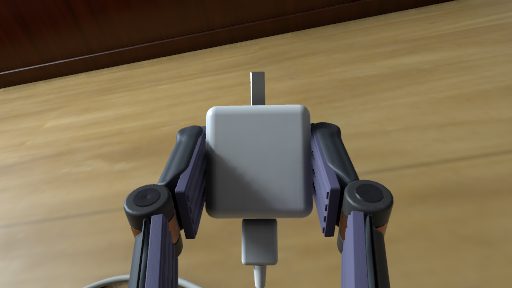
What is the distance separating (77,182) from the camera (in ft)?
1.483

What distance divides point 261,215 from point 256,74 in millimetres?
61

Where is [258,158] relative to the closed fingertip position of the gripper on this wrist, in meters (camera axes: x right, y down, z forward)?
(0.000, -0.003, -0.006)

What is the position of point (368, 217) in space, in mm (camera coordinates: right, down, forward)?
(33, 22, 93)

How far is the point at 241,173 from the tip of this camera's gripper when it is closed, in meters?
0.010

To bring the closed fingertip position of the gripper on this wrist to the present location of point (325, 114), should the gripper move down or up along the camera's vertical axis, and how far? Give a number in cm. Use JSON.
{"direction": "up", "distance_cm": 5.3}

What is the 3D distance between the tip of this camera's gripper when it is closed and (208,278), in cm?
19.0

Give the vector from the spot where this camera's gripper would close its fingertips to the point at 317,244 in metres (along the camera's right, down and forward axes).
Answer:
(0.055, 0.084, 0.156)

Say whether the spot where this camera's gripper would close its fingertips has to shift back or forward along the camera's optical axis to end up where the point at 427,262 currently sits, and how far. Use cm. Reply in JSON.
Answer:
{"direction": "forward", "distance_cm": 12.2}

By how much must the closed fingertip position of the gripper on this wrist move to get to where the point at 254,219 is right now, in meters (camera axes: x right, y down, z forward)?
(-0.002, 0.024, 0.001)

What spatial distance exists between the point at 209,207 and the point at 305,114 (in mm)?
55

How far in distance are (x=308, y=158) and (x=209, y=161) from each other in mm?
41

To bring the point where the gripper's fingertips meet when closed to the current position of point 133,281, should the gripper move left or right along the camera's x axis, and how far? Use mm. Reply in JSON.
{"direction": "left", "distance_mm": 34}

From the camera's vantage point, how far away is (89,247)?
0.343m

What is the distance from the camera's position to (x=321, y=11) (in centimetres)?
82.9

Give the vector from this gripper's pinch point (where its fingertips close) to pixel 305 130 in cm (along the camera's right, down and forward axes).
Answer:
(1.9, -1.4, -0.5)

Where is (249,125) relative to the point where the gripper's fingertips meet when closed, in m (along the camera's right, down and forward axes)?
(-0.004, -0.016, -0.004)

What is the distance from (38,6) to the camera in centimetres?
82.4

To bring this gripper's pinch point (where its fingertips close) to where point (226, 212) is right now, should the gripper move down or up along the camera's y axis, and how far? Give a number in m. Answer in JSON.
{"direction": "down", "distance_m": 0.019}

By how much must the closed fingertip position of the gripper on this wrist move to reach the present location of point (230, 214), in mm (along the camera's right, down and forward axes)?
(-11, 20, -7)
